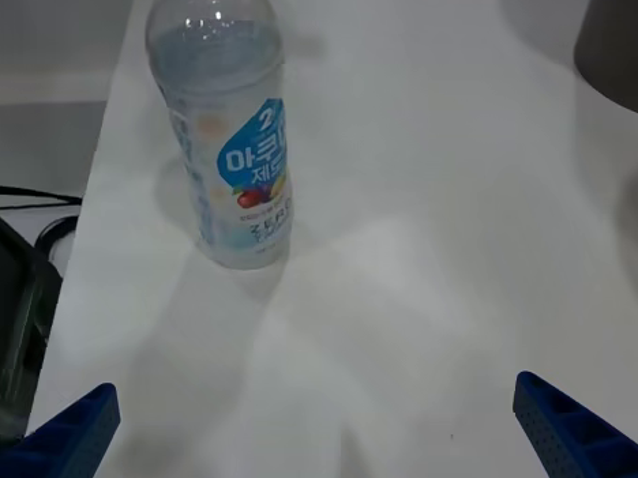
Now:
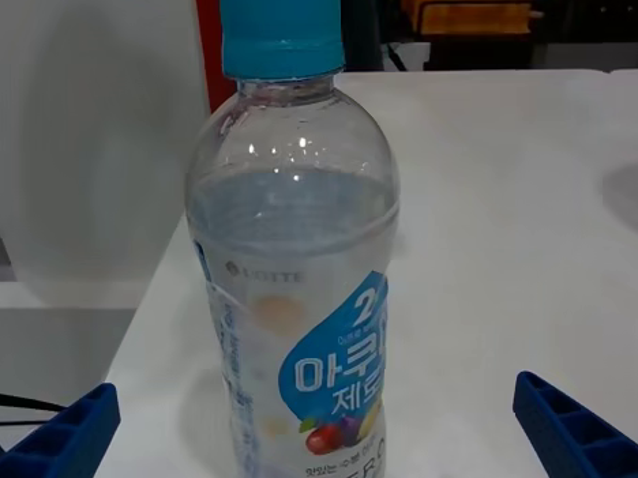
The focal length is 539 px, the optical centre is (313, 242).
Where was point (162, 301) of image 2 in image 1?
[123, 104]
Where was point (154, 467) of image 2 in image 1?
[140, 226]
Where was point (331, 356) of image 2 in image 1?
[248, 149]
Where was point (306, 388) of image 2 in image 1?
[234, 169]
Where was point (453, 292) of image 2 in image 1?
[359, 88]
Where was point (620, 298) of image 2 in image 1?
[489, 91]
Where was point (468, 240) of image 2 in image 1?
[378, 40]
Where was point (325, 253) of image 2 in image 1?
[237, 90]
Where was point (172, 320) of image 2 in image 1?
[134, 119]
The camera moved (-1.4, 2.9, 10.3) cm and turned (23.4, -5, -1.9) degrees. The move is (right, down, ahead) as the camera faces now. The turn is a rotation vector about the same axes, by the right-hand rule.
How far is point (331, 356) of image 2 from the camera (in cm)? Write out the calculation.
Same point in image 1: (248, 149)
Lens distortion: small
With the camera's turn undone = (248, 149) rotated by (-23.4, 5, 1.9) degrees = (295, 371)
Shift in x = 295 - 331 = -36 px
Pixels from centre = 295 - 313 = -18 px
Depth = (focal length × move right - pixels from centre × move ahead) / shift = (539 × (-1.4) - (-18) × 10.3) / (-36) = (-754.6 - (-185.4)) / (-36) = -569.2 / (-36) = 15.8 cm
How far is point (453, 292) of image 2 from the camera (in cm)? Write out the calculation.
Same point in image 1: (359, 88)
Lens distortion: small
With the camera's turn undone = (359, 88) rotated by (-23.4, 5, 1.9) degrees = (407, 315)
Shift in x = 407 - 453 = -46 px
Pixels from centre = 407 - 313 = 94 px
Depth = (focal length × move right - pixels from centre × move ahead) / shift = (539 × (-1.4) - 94 × 10.3) / (-46) = (-754.6 - 968.2) / (-46) = -1722.8 / (-46) = 37.5 cm
